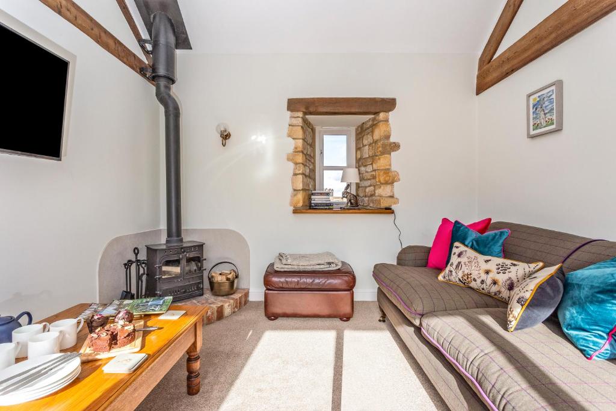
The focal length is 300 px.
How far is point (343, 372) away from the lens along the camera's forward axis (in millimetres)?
1853

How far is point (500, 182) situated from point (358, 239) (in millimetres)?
1468

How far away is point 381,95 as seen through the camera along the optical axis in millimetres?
3248

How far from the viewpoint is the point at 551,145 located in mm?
2242

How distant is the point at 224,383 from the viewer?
1749mm

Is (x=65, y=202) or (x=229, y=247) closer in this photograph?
(x=65, y=202)

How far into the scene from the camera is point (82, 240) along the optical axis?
85.7 inches

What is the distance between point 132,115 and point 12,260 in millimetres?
1618

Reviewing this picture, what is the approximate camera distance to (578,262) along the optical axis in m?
1.55

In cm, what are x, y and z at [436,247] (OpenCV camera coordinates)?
(108, 35, 254)

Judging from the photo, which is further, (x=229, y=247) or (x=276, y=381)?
(x=229, y=247)

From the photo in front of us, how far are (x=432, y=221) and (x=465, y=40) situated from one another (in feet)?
6.27

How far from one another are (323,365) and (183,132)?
106 inches

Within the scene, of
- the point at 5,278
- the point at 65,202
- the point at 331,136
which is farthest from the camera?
the point at 331,136

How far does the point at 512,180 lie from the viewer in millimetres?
2701

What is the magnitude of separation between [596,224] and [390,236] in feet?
5.47

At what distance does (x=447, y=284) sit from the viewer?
201cm

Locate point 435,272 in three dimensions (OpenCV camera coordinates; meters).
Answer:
(0.99, 0.52, 2.36)

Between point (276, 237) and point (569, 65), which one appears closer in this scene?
point (569, 65)

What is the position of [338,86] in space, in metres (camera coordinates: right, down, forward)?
(0.33, -1.29, 3.25)

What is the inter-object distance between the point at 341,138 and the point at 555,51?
2599 mm

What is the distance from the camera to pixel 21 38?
5.12 ft

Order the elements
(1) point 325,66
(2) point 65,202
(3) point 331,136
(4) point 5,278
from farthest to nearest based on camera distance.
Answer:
(3) point 331,136
(1) point 325,66
(2) point 65,202
(4) point 5,278
